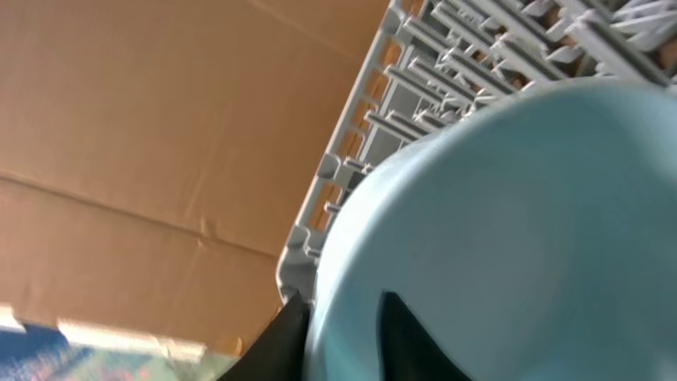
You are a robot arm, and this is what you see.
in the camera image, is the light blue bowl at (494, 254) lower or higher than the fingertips Higher.
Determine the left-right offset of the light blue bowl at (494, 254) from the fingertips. 5.6 centimeters right.
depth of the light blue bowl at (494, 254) About 12.3 centimeters.
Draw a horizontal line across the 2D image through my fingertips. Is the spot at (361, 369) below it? Yes.
